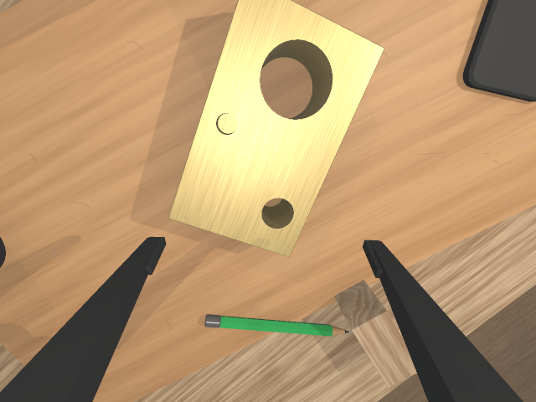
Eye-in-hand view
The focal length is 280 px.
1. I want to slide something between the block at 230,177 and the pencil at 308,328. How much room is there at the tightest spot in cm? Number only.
7.9
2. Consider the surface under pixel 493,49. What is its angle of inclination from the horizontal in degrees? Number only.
0
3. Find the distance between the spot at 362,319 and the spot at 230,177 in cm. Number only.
14.1
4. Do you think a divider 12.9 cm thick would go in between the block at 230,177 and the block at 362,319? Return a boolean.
False
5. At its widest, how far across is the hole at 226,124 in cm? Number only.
1.1
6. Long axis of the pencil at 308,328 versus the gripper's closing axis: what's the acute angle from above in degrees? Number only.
9
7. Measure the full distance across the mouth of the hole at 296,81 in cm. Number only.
3.8
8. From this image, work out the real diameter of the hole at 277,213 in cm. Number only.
1.9
